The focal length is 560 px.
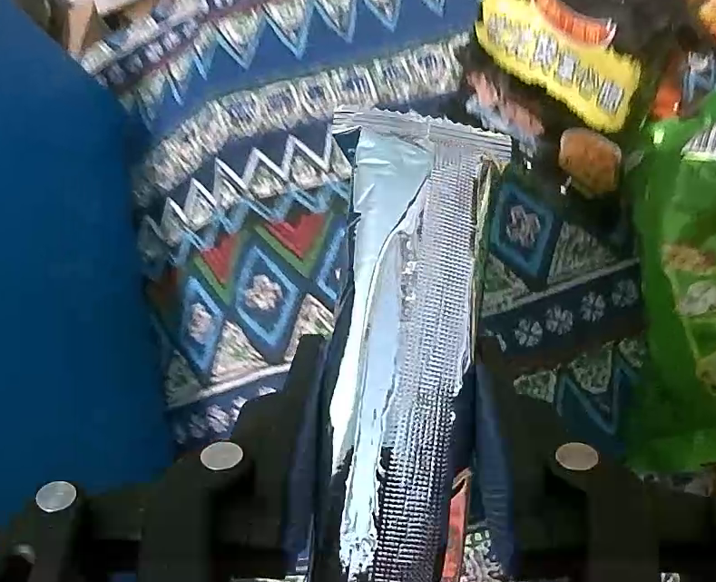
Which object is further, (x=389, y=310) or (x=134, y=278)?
(x=134, y=278)

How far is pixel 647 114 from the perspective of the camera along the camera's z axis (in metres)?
0.16

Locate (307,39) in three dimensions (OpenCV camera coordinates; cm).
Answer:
(-2.6, -12.1, 25.1)

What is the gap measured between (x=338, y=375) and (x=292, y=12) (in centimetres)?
21.8

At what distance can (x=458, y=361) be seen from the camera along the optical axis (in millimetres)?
105

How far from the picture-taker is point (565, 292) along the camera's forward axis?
20.9 centimetres

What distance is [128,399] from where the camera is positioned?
209mm

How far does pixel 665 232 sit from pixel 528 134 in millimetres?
62

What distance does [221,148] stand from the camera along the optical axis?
0.798 feet

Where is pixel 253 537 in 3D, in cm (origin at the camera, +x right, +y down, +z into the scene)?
(-1.5, 3.5, 7.3)

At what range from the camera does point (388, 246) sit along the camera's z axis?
11.4cm

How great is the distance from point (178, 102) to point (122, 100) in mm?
46

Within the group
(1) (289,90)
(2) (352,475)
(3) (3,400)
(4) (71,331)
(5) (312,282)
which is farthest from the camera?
(1) (289,90)

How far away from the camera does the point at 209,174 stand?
0.794 ft

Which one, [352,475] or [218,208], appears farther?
[218,208]

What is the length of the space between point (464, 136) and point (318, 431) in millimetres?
76

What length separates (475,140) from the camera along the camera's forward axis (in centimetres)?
12.8

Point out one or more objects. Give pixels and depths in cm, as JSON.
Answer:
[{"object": "long silver foil packet", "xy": [389, 413], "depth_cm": 9.9}, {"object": "patterned cloth", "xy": [262, 104], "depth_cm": 24.6}, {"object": "blue cardboard box", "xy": [35, 277], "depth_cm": 17.6}]
